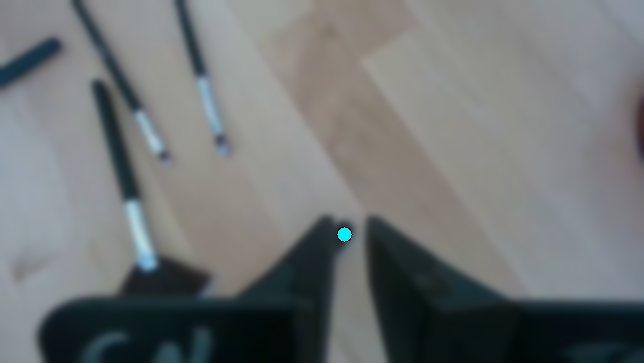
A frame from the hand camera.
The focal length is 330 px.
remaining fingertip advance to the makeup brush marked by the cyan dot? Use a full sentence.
The remaining forward travel before the fingers are even with the makeup brush marked by the cyan dot is 57 mm.

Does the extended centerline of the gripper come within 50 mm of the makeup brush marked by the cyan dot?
Yes

